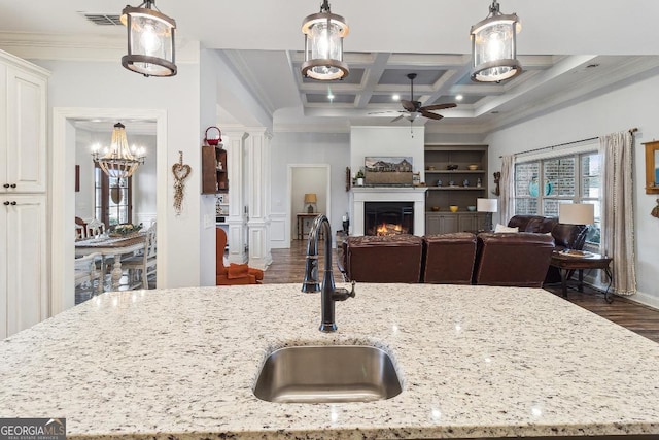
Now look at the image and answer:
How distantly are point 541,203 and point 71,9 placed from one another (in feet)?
22.8

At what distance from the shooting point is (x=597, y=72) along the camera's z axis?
4.89 metres

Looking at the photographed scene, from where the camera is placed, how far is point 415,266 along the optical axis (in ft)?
12.6

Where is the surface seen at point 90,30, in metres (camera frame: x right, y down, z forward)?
(-1.94, -1.54, 3.01)

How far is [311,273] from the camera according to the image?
1173 millimetres

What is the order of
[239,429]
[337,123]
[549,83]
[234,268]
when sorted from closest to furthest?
[239,429], [234,268], [549,83], [337,123]

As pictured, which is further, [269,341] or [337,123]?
[337,123]

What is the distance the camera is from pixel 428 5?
265 cm

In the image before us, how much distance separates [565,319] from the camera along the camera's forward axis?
1257 millimetres

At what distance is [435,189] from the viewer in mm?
8523

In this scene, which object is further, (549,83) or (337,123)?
(337,123)

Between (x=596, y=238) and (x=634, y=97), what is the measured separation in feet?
6.41

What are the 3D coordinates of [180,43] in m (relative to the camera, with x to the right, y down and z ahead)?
(-1.25, -1.48, 3.12)

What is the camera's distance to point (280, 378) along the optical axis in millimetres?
1060

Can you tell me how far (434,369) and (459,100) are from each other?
7.18 meters

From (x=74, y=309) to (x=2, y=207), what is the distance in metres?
2.00

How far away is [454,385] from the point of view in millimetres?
813

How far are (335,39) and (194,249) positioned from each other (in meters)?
2.25

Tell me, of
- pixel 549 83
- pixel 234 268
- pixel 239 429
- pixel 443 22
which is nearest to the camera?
pixel 239 429

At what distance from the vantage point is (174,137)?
3180mm

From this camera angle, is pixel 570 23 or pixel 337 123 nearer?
pixel 570 23

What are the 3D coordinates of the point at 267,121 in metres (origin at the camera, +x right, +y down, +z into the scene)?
(-1.10, -1.75, 6.55)

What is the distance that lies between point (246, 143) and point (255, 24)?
5.37 m
